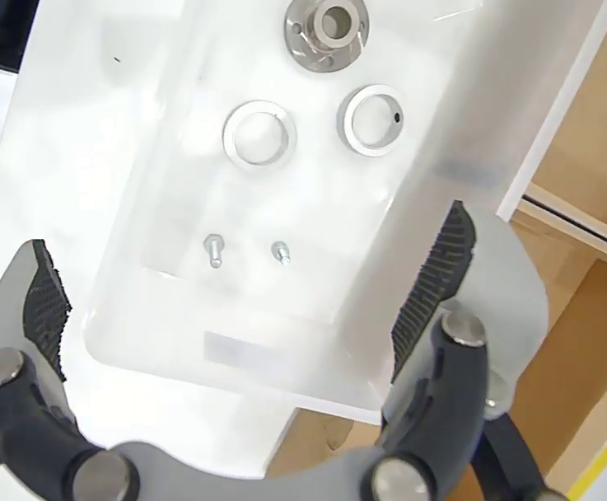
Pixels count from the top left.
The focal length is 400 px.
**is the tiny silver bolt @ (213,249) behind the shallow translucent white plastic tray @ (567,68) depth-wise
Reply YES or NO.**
YES

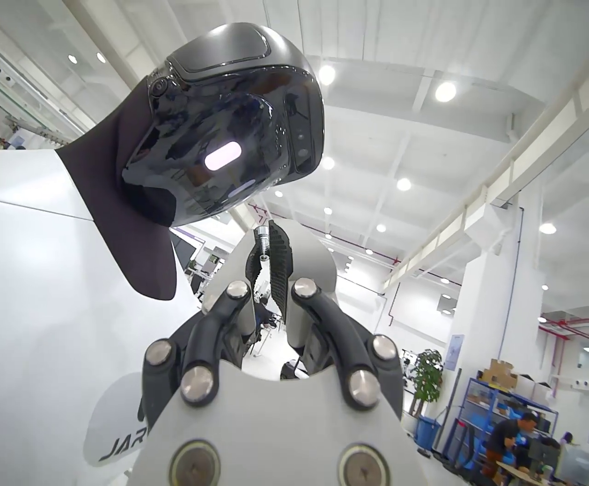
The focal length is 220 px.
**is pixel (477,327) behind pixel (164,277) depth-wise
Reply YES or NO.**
YES

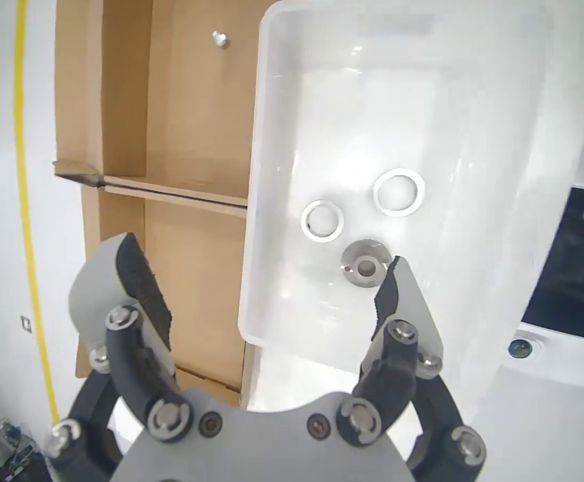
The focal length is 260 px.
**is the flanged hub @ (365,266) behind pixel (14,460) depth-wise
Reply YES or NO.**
NO

